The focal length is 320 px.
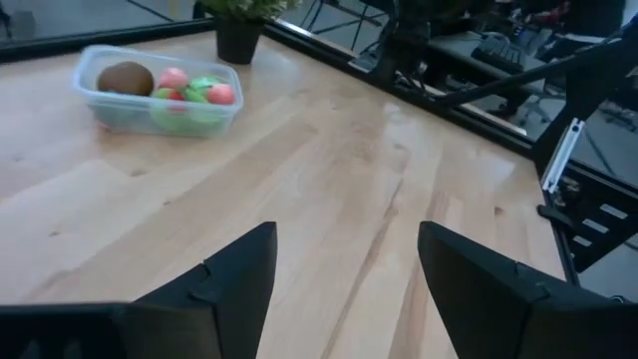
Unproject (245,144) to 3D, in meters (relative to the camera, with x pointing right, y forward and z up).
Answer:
(-0.097, 0.413, 0.049)

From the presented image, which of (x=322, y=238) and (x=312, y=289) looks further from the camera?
(x=322, y=238)

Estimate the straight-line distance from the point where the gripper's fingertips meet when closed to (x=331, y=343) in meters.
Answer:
0.176

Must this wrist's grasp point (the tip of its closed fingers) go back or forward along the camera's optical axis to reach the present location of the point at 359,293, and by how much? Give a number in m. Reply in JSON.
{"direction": "forward", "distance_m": 0.184}

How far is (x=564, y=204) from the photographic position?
2.205ft

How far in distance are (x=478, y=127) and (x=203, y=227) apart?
602 mm

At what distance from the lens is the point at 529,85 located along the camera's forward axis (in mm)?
607

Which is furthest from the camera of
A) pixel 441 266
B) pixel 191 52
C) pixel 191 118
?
pixel 191 52

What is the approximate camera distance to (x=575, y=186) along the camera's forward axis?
648mm

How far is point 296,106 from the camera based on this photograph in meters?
0.530

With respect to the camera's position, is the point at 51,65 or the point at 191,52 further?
the point at 191,52

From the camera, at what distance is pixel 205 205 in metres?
0.317

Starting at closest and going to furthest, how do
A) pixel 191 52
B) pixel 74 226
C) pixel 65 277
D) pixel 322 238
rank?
pixel 65 277 → pixel 74 226 → pixel 322 238 → pixel 191 52

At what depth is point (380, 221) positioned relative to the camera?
376mm

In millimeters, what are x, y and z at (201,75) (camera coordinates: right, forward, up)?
(-161, 433, 145)

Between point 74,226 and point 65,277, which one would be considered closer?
point 65,277

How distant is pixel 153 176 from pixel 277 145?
0.161m

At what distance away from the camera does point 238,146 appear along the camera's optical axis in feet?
1.330

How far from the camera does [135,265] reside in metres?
0.251

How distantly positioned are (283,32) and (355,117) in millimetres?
331

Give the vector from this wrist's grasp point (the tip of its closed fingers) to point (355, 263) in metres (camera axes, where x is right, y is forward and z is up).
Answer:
(0.023, 0.209, -0.061)

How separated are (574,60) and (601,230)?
364 mm

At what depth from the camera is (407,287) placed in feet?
1.032

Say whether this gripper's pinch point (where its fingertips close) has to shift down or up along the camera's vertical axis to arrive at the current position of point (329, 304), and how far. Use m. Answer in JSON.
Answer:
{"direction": "down", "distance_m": 0.085}

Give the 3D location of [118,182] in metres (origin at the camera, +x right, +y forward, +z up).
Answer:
(-0.194, 0.306, 0.000)

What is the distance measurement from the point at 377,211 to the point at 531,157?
459mm

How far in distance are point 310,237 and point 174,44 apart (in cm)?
46.7
